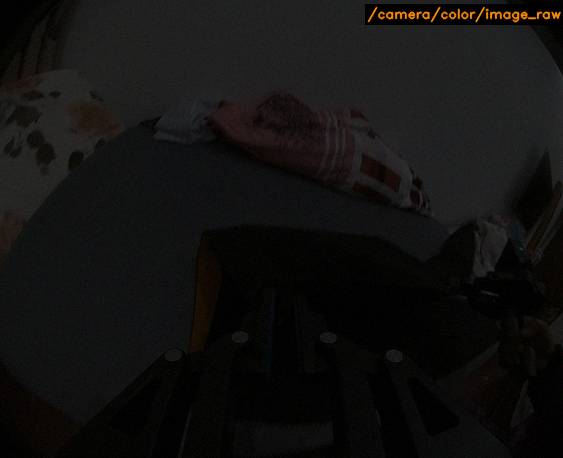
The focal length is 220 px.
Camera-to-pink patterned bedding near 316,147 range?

42.8cm

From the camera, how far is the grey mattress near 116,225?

21.5cm

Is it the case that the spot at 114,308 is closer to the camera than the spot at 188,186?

Yes

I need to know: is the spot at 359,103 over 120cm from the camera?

No

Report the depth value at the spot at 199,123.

40.2cm

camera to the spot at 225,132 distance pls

41.0cm

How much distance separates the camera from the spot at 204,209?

29.6cm

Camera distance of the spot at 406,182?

54.6cm

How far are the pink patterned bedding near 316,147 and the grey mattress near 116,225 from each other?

39.6cm

